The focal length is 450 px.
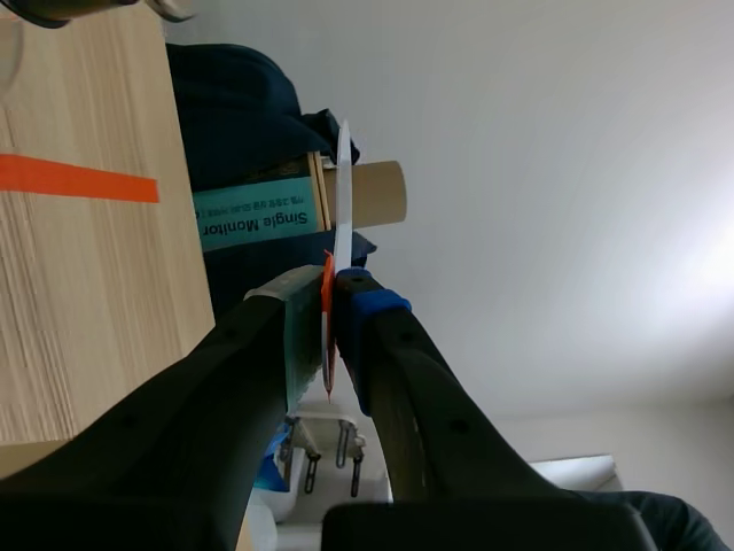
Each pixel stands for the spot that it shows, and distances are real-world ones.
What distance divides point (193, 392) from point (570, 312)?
5.383ft

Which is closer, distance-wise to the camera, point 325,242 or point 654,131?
point 325,242

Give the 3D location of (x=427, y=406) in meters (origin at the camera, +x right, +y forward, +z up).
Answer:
(0.008, 0.071, -0.021)

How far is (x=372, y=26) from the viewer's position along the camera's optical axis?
789mm

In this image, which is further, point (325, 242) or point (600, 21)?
point (600, 21)

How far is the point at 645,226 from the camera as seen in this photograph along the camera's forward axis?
122.3cm

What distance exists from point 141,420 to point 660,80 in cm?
111.3

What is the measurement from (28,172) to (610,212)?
4.082 ft

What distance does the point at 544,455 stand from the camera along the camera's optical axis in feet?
7.422

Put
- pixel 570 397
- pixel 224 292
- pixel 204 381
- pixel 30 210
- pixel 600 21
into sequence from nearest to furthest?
pixel 204 381 < pixel 30 210 < pixel 224 292 < pixel 600 21 < pixel 570 397

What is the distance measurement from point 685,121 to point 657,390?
1.597 metres

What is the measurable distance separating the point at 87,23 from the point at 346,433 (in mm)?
1939

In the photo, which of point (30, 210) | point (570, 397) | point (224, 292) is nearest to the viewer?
point (30, 210)

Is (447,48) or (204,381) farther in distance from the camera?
(447,48)

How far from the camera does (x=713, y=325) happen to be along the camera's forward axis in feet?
5.442

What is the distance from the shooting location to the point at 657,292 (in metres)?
1.472

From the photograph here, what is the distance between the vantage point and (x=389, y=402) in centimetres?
8.6

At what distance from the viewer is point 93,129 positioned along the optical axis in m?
0.300

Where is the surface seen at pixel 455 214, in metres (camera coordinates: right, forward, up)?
(0.209, 1.155, 0.151)

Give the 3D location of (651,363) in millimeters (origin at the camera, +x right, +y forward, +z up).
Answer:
(1175, 1880, -383)

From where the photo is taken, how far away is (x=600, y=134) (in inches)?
38.95

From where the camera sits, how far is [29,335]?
0.748 feet

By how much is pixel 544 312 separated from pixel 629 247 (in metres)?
0.361
